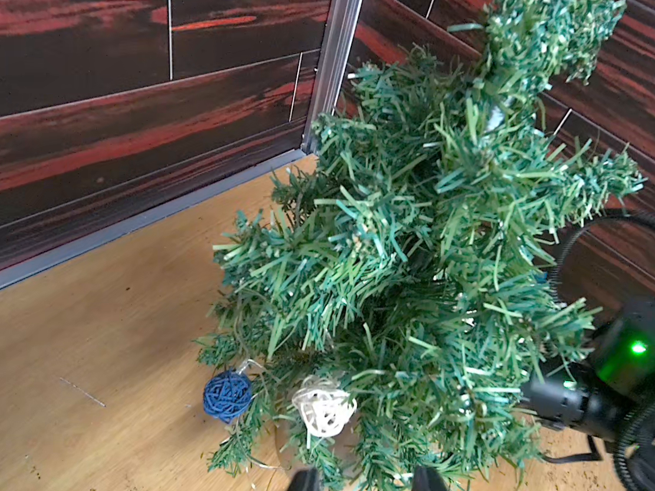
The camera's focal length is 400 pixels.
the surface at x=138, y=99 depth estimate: 46.0 cm
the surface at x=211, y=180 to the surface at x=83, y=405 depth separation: 24.4 cm
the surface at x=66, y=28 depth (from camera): 36.7 cm
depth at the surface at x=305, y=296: 18.0 cm
